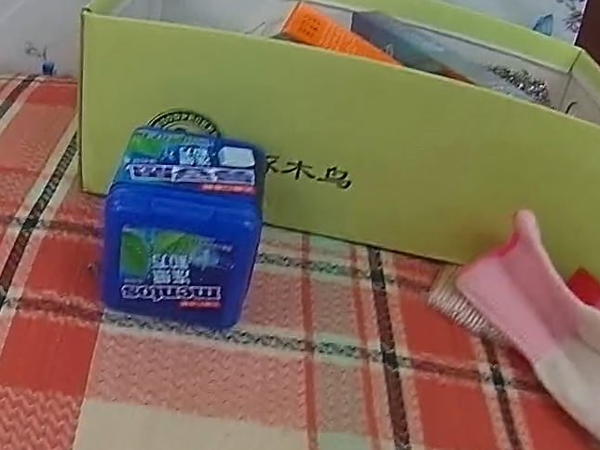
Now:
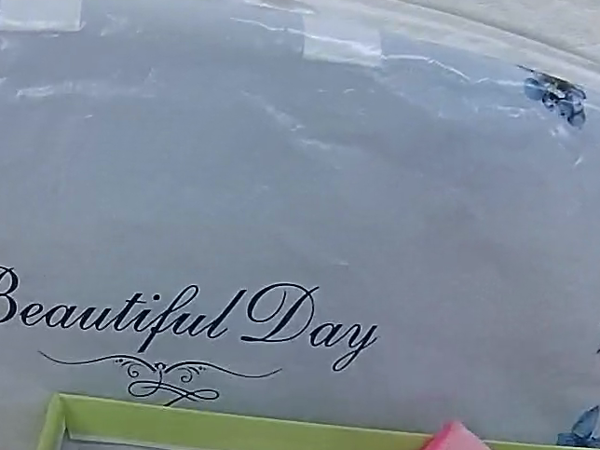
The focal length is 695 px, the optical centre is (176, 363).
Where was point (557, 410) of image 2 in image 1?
[515, 4]
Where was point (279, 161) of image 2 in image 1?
out of view
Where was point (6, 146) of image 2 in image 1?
out of view
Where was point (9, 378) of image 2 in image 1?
out of view
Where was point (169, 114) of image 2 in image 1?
out of view
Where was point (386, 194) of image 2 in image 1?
out of view
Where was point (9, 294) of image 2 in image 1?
out of view
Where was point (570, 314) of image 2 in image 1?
out of view
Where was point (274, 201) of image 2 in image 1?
out of view
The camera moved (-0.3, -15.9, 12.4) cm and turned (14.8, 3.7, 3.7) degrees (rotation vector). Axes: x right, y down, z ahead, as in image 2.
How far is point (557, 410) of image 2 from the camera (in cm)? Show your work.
In image 1: (515, 4)
Lens distortion: too large to triangulate
Depth by eye ≈ 29.7 cm
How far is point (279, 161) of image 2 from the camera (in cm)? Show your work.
In image 1: out of view, so can't triangulate
Depth by eye ≈ 24.2 cm
